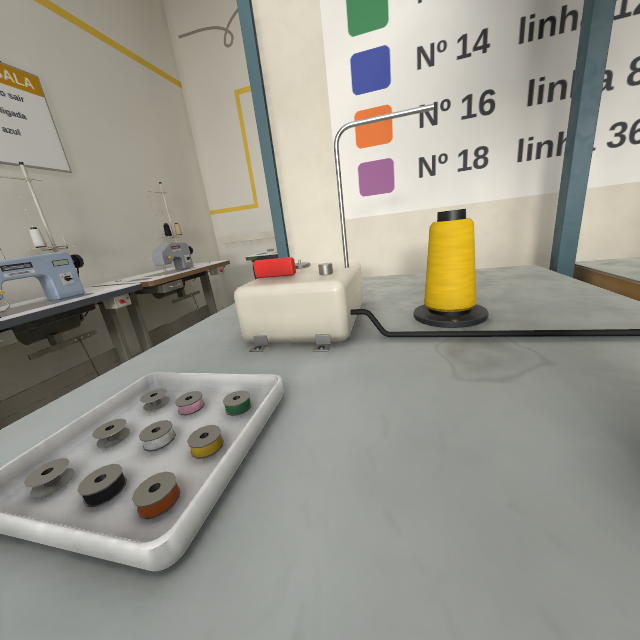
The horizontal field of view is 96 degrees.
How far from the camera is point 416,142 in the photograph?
633 millimetres

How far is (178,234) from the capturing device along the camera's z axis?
9.664 feet

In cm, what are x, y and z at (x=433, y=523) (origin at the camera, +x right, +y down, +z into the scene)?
(5.1, 9.2, 13.0)

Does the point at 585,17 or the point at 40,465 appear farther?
the point at 585,17

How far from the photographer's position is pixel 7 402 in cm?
150.2

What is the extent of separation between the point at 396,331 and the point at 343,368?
0.350 feet

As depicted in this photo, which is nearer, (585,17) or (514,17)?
(585,17)

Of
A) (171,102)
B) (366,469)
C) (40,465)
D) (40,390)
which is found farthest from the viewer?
(171,102)

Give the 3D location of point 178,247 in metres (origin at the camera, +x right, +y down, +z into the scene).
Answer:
(-1.229, -0.629, 2.487)

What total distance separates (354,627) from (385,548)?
0.029 meters

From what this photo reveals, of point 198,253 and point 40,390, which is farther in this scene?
point 198,253

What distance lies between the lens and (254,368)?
0.301 m

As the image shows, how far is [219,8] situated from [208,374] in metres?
4.229

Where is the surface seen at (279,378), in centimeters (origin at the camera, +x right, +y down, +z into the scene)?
(-3.4, 4.8, 23.7)

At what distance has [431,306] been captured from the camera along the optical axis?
361 millimetres

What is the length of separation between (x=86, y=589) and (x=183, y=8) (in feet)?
15.004

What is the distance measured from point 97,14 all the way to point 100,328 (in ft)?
8.324

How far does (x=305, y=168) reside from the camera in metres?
0.706

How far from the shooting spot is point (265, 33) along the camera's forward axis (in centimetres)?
63.3

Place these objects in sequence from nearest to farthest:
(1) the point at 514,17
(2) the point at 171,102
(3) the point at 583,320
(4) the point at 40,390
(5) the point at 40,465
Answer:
(5) the point at 40,465
(3) the point at 583,320
(1) the point at 514,17
(4) the point at 40,390
(2) the point at 171,102

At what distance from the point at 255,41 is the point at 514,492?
2.927 ft

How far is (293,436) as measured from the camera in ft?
0.641

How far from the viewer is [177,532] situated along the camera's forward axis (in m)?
0.124
